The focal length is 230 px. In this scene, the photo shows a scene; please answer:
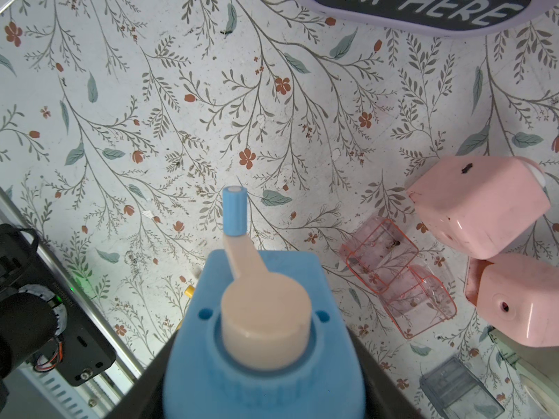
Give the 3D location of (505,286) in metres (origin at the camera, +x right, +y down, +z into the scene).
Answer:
(0.202, 0.065, 0.221)

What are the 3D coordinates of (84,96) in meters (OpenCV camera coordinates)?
(-0.198, -0.107, 0.227)

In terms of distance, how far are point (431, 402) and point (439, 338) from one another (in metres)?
0.08

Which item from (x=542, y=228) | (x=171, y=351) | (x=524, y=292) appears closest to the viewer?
(x=171, y=351)

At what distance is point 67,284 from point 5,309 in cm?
5.2

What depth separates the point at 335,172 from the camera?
0.25m

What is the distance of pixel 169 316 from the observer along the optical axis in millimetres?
280

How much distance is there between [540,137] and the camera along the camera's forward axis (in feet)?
0.83

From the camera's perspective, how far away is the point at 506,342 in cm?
27.8

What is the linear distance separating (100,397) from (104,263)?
179mm

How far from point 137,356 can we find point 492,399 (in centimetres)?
42.0

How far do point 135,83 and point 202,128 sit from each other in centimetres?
7.6

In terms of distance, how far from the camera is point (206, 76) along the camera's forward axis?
8.96 inches

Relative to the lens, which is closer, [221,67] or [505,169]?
[505,169]

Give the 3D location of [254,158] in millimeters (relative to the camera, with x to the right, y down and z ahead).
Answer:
(-27, -50, 246)

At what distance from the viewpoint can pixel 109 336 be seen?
11.13 inches

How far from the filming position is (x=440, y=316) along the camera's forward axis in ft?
0.96

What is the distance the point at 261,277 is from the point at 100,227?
26.8cm

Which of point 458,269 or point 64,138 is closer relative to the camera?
point 64,138

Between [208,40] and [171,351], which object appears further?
[208,40]

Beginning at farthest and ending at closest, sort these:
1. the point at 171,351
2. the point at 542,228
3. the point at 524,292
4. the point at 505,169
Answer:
1. the point at 542,228
2. the point at 524,292
3. the point at 505,169
4. the point at 171,351

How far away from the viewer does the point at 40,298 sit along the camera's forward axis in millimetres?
246

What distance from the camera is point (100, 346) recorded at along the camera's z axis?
0.27 m
